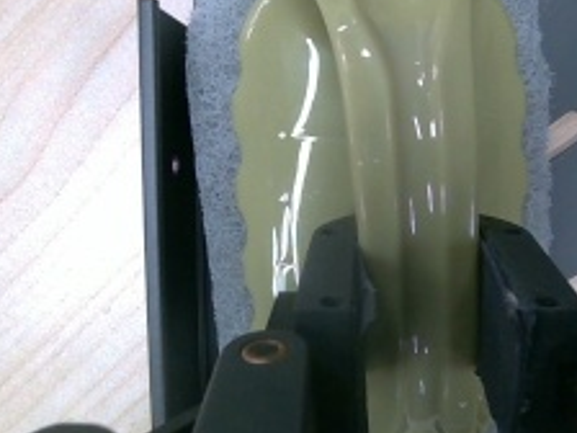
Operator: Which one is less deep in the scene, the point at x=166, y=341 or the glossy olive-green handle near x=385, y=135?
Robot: The glossy olive-green handle near x=385, y=135.
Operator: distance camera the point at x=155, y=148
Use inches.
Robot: 4.5 inches.
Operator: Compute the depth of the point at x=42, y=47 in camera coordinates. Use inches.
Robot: 6.0 inches.
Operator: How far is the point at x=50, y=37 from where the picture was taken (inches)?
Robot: 6.0 inches.
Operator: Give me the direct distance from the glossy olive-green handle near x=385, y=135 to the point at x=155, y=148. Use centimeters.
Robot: 4.8 centimeters.
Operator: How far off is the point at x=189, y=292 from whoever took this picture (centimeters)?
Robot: 12.5 centimeters.
